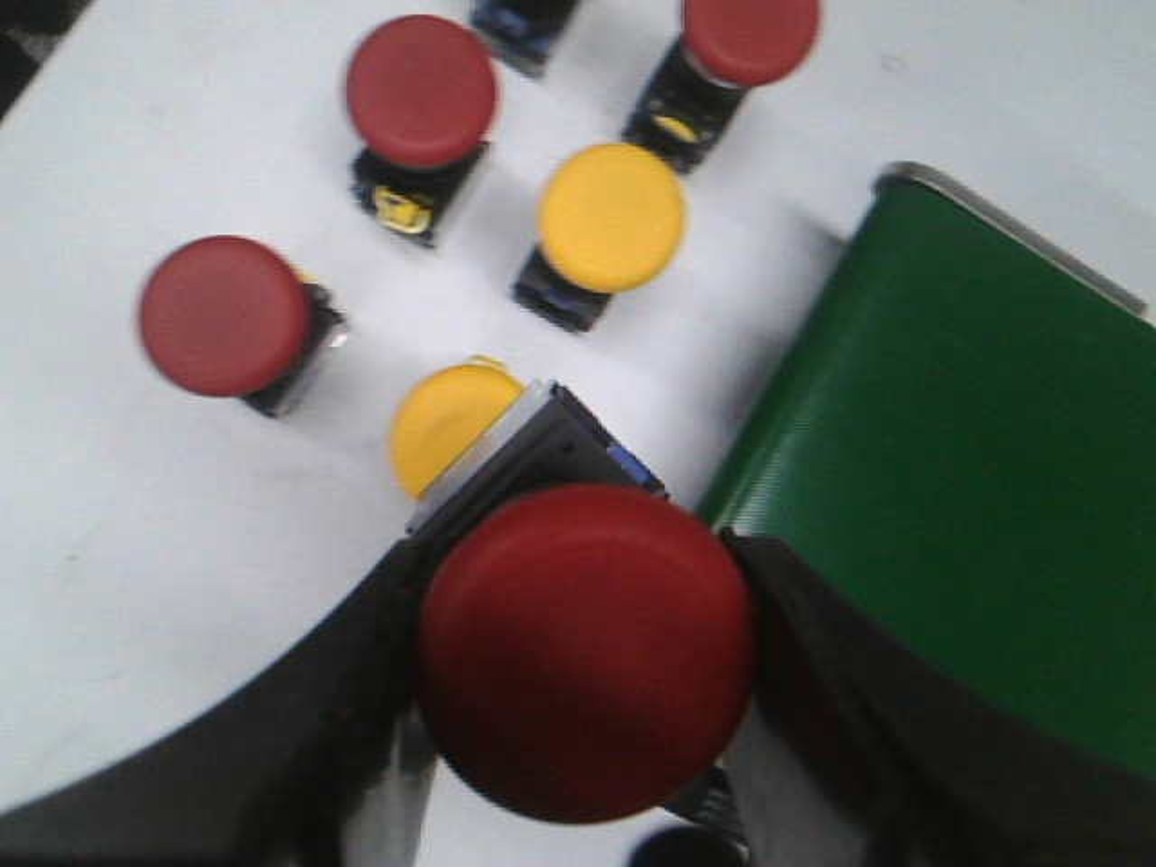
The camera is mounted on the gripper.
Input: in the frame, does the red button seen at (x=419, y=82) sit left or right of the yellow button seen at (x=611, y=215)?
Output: left
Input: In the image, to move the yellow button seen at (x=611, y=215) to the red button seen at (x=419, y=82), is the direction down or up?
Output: up
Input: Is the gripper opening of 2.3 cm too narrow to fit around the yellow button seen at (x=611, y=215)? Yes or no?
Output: Yes
